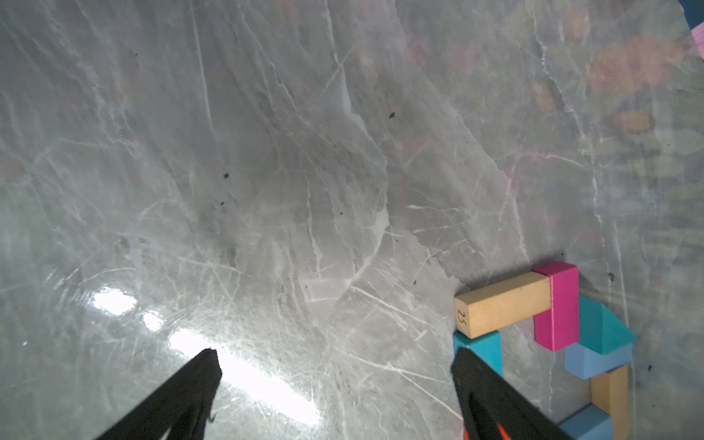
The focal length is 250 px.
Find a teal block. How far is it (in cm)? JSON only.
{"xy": [605, 333], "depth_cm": 18.6}
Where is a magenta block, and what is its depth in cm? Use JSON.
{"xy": [558, 321], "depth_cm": 19.2}
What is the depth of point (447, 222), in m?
0.17
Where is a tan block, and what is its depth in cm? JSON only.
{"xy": [495, 306], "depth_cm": 17.5}
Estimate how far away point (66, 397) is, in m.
0.12
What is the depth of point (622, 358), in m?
0.22
